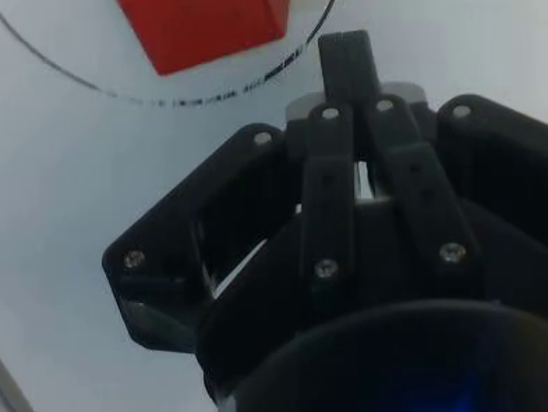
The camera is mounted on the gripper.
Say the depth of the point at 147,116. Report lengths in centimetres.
Its depth is about 37.4cm.
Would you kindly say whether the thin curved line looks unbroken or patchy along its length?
Patchy in places
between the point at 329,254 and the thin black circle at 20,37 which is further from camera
My answer is the thin black circle at 20,37.
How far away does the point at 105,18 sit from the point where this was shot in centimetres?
Its depth is about 34.4cm.
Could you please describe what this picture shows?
A black robotic gripper with metal screws is seen above a pale surface, with a red block near the top and a thin dark curved line passing by it.
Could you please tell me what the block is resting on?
A pale, whitish surface
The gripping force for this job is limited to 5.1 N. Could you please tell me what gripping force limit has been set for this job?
The gripping force limit is 5.1 N.
